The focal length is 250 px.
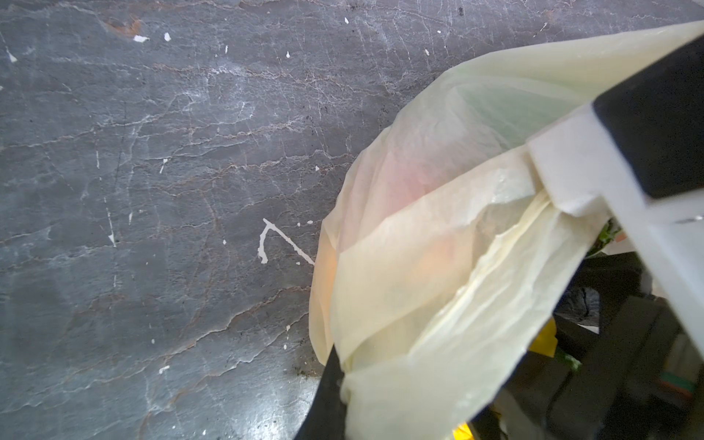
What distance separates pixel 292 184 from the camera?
0.16 m

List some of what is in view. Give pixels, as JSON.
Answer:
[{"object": "film", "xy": [439, 266]}]

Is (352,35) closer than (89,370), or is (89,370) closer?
(89,370)

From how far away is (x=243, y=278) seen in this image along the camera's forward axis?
0.477ft

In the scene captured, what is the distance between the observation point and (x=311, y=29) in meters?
0.18

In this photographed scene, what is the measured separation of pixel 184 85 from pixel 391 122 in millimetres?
141

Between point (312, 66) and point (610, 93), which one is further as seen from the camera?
point (312, 66)

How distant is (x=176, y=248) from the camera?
138mm

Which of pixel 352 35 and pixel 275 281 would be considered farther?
pixel 352 35

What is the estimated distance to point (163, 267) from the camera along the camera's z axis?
135mm

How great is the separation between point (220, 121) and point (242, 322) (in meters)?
0.12

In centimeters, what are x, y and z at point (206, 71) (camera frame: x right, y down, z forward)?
(-9.4, -8.4, 15.9)

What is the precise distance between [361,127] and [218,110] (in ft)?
0.32

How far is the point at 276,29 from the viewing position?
0.581ft

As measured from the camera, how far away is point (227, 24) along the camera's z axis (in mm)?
168

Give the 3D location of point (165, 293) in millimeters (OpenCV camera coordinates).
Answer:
(-101, 42, 134)

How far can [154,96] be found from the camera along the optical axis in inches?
5.82

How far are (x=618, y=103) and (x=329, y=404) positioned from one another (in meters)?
0.10
